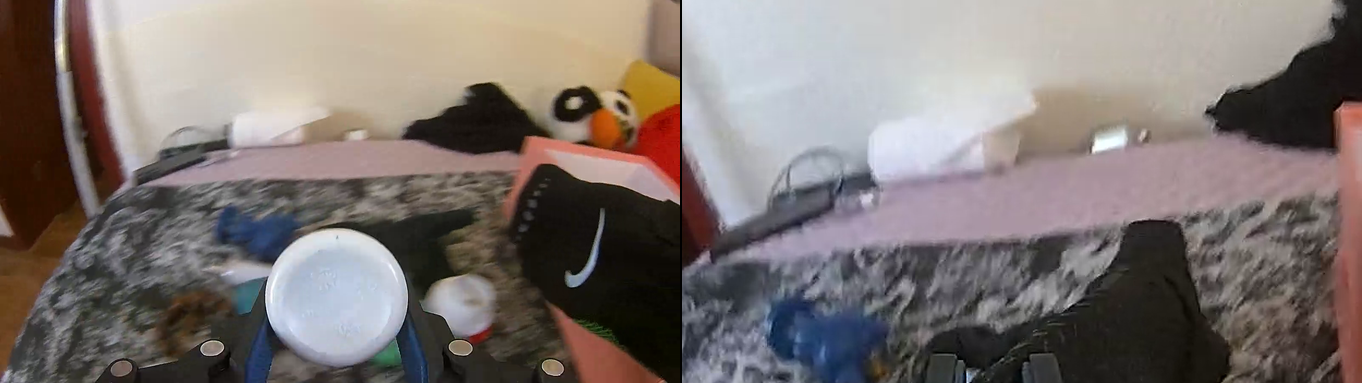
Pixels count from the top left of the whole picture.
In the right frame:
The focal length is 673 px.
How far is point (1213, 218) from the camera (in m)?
0.497
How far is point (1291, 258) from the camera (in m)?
0.425
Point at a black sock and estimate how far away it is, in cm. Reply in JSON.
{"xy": [1142, 326], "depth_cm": 16.3}
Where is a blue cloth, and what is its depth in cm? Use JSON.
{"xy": [826, 339], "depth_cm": 46.4}
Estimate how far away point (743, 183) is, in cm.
101.5
